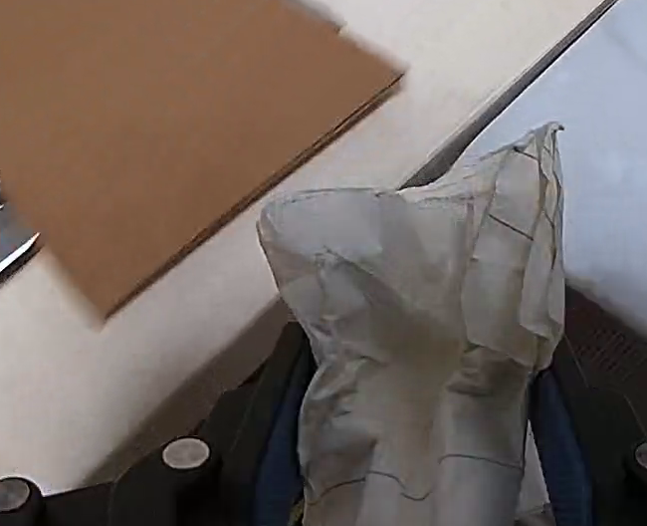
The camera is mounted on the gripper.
Q1. Please compute the straight-line distance between the spot at pixel (79, 259) and the whitish sheet at (422, 358).
A1. ~15.7 cm

Q2. Distance of the whitish sheet at (422, 358) from the lens?
A2. ~10.2 cm

Q3. Check whether the distance from the camera to the spot at pixel (611, 38) exceeds 50 cm. True or false?
A3. false

Q4. Which one's further back, the spot at pixel (79, 259) or the spot at pixel (472, 100)?
A4. the spot at pixel (472, 100)

Q5. Between the spot at pixel (623, 206) and the spot at pixel (237, 86), how far is it?
A5. ~17.5 cm

Q6. Estimate the camera's range to the spot at pixel (623, 206).
A6. ~24.0 cm

Q7. the spot at pixel (445, 89) or the spot at pixel (67, 238) nearer to camera
A7. the spot at pixel (67, 238)

